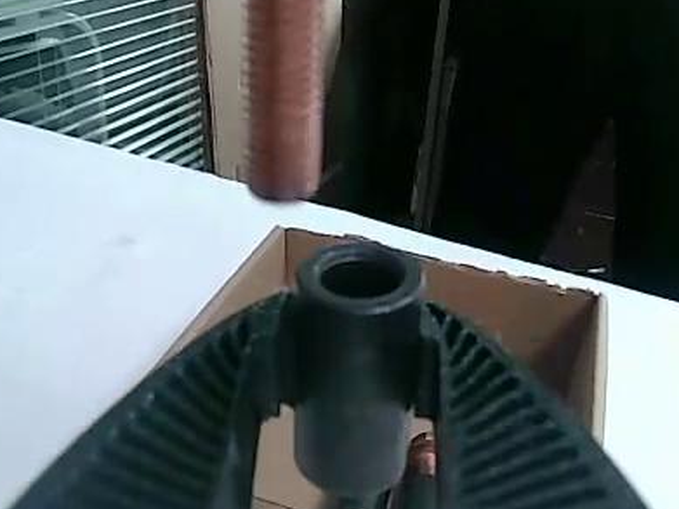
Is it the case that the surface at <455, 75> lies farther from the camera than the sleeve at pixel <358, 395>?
Yep.
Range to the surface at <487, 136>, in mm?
About 935 millimetres.
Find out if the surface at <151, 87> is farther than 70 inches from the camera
Nope.
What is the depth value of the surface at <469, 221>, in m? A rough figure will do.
About 1.01 metres.
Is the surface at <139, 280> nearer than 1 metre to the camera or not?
Yep.
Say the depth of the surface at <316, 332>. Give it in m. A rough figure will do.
About 0.12 metres.
